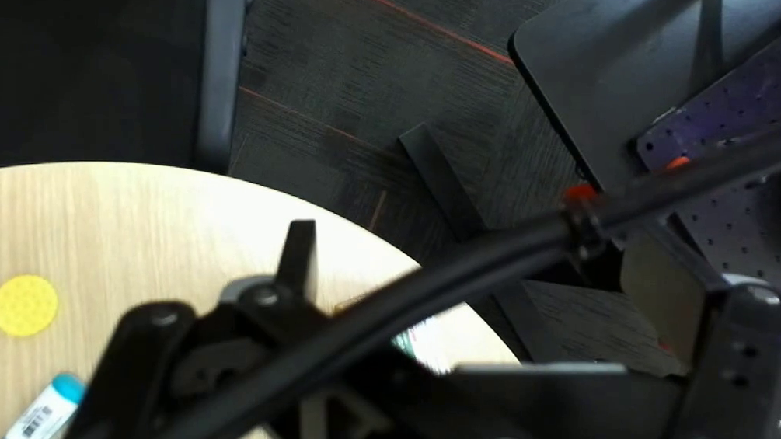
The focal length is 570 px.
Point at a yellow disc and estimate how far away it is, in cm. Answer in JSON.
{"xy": [25, 304], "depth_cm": 44.4}
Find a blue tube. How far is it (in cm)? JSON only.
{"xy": [38, 415], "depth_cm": 41.3}
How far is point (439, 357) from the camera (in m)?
0.503
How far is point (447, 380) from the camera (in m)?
0.086
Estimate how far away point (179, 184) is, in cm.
47.9
